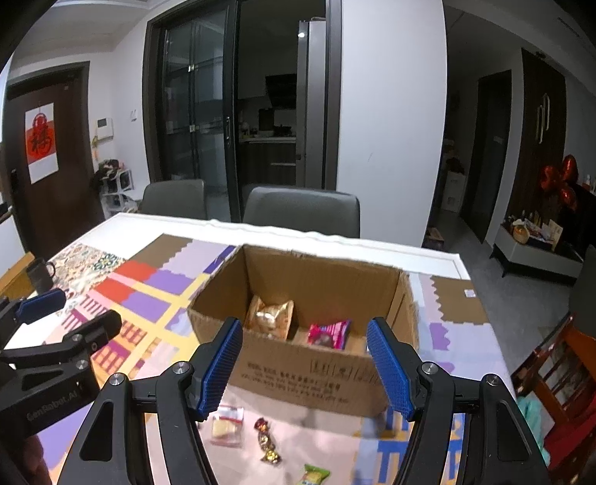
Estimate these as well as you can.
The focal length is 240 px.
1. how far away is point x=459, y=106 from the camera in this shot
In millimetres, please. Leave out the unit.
2643
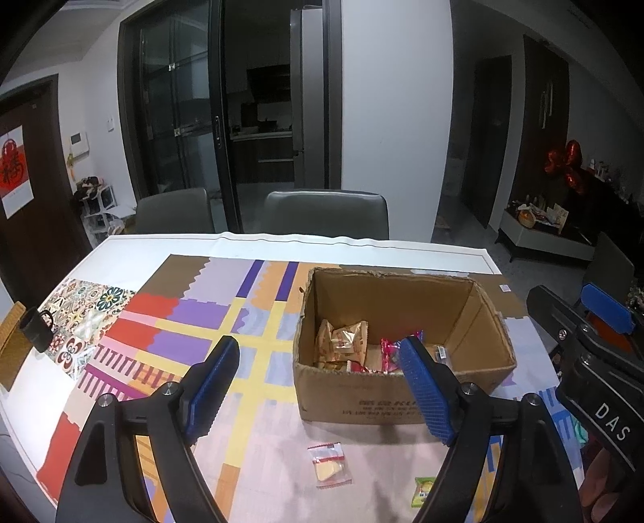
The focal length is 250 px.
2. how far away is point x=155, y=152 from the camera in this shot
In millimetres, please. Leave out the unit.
1373
